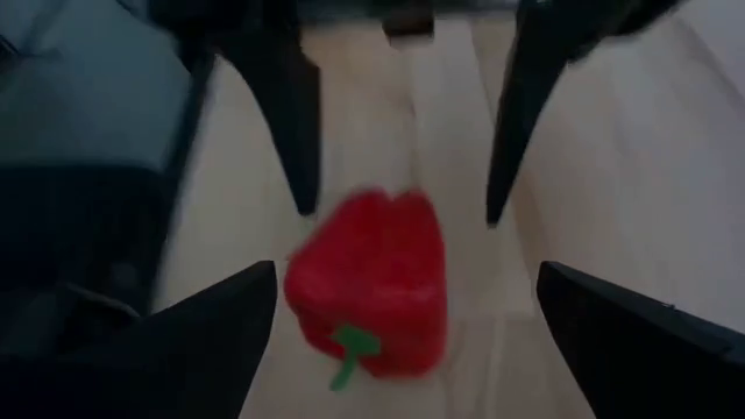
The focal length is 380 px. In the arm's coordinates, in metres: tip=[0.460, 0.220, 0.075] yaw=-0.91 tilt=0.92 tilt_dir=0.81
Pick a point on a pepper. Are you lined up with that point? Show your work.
Pepper: at (371, 279)
Going straight down, the gripper lands at: (418, 298)
Error right in the picture ≈ -0.016 m
Error up in the picture ≈ 0.007 m
Picture right, in the arm's axes = (cos(yaw), sin(yaw)) = (cos(-0.91), sin(-0.91)) = (0.614, -0.790)
Picture up, in the arm's axes = (-sin(yaw), cos(yaw)) = (0.790, 0.614)
Move = error right × picture right + error up × picture up = -0.016 × (0.614, -0.790) + 0.007 × (0.790, 0.614) = (-0.004, 0.017) m
Target = tip + move = (0.460, 0.220) + (-0.004, 0.017) = (0.456, 0.237) m
Distance to move = √((-0.004)² + 0.017²) = 0.017 m
Lined up (within 0.02 m)? 0.017 < 0.02, so yes
